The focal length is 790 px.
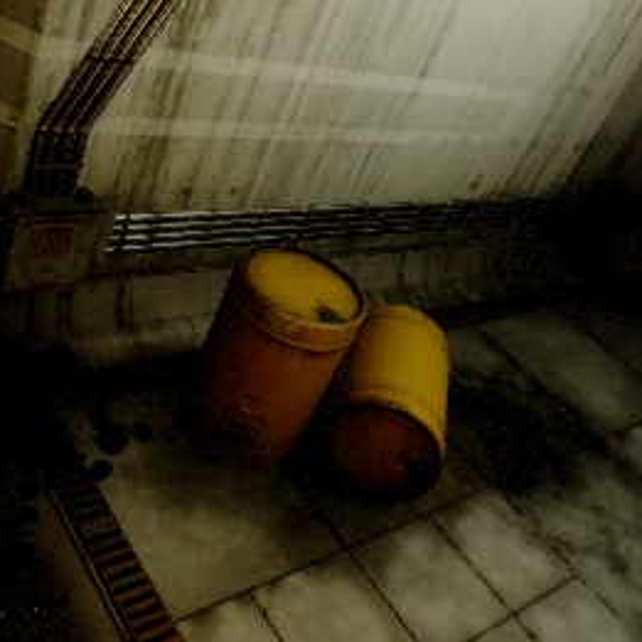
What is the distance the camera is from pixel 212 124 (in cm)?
482

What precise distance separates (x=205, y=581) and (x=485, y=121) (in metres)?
4.44

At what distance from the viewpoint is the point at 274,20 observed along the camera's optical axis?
4587 millimetres

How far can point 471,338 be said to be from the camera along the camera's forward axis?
24.3 ft

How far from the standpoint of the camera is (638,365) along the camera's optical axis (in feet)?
27.3

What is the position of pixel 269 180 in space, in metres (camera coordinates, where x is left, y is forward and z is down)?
(0.39, 5.51, -1.01)

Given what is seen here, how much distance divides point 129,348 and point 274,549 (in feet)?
5.59

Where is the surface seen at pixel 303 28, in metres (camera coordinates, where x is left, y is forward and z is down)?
(0.13, 4.77, -1.82)

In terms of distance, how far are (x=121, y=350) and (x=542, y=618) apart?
10.2 ft

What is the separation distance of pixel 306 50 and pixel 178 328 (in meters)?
2.13

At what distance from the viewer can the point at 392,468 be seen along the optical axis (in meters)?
4.99

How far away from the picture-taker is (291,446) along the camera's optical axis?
4.97 m

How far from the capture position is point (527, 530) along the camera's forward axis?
5604mm

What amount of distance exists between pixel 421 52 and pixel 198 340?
262 cm

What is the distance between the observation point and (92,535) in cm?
408

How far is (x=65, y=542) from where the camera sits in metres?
3.99

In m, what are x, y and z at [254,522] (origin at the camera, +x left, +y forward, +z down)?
(0.41, 4.63, 1.15)
